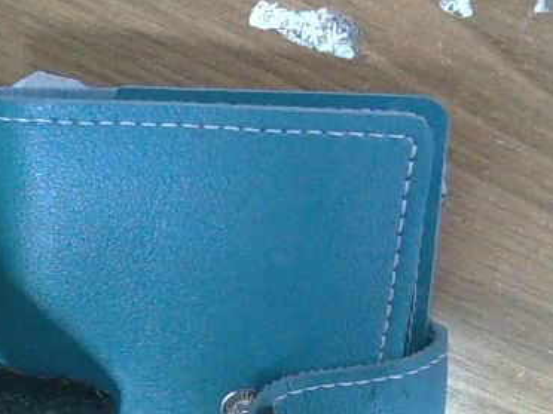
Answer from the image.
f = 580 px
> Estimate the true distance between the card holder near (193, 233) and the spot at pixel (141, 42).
Close to 3.9 cm.
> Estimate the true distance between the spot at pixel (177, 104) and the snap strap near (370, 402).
Close to 5.7 cm.
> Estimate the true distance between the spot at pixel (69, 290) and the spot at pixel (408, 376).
Close to 5.8 cm.
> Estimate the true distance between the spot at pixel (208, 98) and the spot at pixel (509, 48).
Close to 5.2 cm.
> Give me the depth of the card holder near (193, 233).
It's roughly 9.0 cm from the lens.
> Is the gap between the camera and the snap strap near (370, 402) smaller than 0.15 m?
yes
